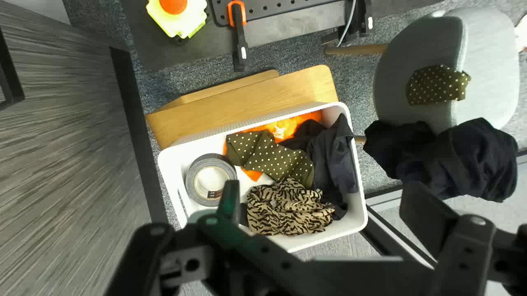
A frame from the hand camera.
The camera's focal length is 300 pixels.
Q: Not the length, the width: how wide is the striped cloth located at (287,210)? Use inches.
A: 5.3 in
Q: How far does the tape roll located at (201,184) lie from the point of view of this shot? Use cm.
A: 73.5 cm
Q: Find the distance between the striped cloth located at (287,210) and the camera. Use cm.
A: 69.3 cm
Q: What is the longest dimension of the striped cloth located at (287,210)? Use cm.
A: 19.8 cm
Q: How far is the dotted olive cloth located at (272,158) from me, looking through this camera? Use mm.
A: 684 mm
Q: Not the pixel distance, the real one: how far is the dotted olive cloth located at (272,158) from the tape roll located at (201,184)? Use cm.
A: 19.0 cm
